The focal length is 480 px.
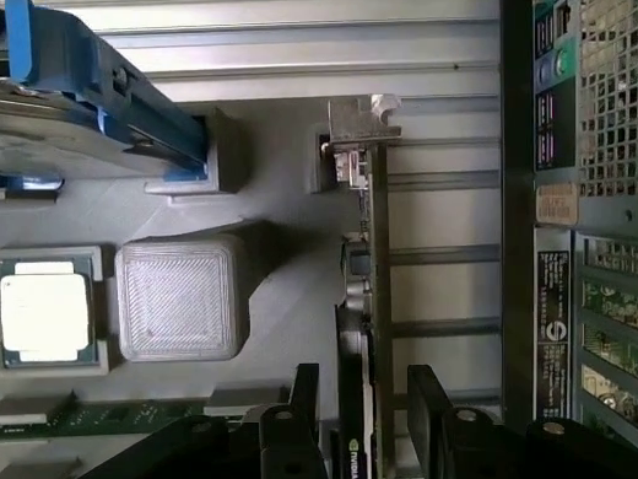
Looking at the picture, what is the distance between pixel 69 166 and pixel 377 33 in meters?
0.161

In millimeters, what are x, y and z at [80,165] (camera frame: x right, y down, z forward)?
(-95, -30, 193)

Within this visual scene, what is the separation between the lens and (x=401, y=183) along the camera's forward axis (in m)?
0.255

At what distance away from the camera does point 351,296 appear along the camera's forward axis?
0.595 feet

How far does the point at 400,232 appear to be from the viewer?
10.08 inches

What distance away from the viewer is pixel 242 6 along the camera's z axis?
248 millimetres

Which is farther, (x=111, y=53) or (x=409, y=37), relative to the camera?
(x=409, y=37)

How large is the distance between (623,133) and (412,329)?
0.138 metres

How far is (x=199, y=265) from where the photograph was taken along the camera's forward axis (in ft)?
0.361

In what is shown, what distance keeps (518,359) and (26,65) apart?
237 millimetres

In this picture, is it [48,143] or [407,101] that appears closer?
[48,143]

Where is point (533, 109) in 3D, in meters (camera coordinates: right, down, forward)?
(0.105, -0.063, 0.232)

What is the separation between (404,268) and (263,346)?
0.279 ft

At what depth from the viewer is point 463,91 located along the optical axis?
250 millimetres

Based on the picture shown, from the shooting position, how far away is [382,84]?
250 mm

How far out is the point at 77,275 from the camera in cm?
23.4

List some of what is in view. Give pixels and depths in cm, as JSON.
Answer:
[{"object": "gpu", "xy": [367, 301], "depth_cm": 17.5}]

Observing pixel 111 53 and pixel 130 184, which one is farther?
pixel 130 184
